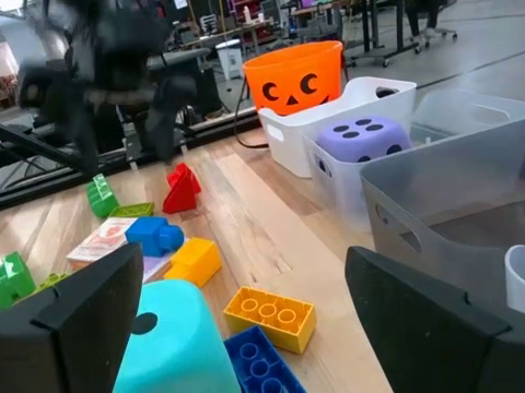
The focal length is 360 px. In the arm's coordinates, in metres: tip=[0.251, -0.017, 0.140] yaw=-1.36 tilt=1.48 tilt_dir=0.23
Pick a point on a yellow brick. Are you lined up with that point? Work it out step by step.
Yellow brick: at (196, 261)
Where the gripper would land if lowered straight down: below the picture
Offset right in the picture: about -0.060 m
Offset up in the picture: about 0.192 m
Picture right, in the arm's axes = (cos(yaw), sin(yaw)) = (cos(-1.36), sin(-1.36)) = (0.209, -0.978)
Picture up, in the arm's axes = (-sin(yaw), cos(yaw)) = (0.978, 0.209)
Move = offset right * picture right + offset up * picture up = -0.060 * (0.209, -0.978) + 0.192 * (0.978, 0.209) = (0.175, 0.099) m
New position = tip + move = (0.251, -0.017) + (0.175, 0.099) = (0.426, 0.082) m
Length of the move = sqrt(0.175^2 + 0.099^2) = 0.201 m
Lined up (within 0.02 m)? 0.201 >= 0.02, so no
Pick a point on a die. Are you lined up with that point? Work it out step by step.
Die: at (359, 140)
Where the gripper would land if lowered straight down: below the picture
Offset right in the picture: about 0.125 m
Offset up in the picture: about 0.264 m
Picture right, in the arm's axes = (cos(yaw), sin(yaw)) = (cos(-1.36), sin(-1.36)) = (0.209, -0.978)
Picture up, in the arm's axes = (-sin(yaw), cos(yaw)) = (0.978, 0.209)
Move = offset right * picture right + offset up * picture up = 0.125 * (0.209, -0.978) + 0.264 * (0.978, 0.209) = (0.284, -0.067) m
New position = tip + move = (0.251, -0.017) + (0.284, -0.067) = (0.535, -0.084) m
Length of the move = sqrt(0.284^2 + (-0.067)^2) = 0.292 m
Lined up (within 0.02 m)? 0.292 >= 0.02, so no
